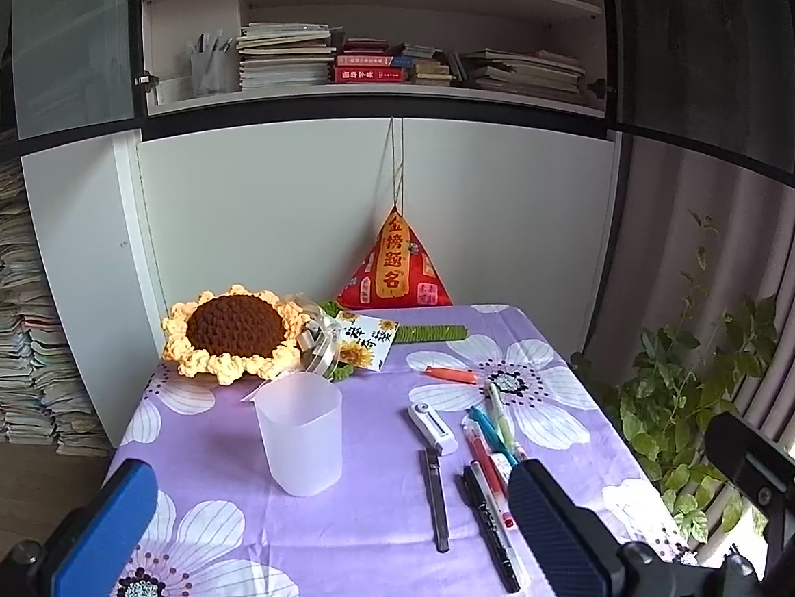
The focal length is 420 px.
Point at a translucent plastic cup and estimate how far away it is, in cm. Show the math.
Position in the image: (299, 410)
Edges: (292, 373), (317, 493)
Size in pixels = sqrt((317 - 292)^2 + (493 - 373)^2) = 123 px
Physical size: about 11.5 cm
Distance = focal length * physical size / size in pixels = 420 * 11.5 / 123 = 39.3 cm
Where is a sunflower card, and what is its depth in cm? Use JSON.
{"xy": [363, 336], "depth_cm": 56.8}
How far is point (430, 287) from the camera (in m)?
0.720
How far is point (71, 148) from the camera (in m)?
0.617
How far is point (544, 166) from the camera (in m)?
0.769
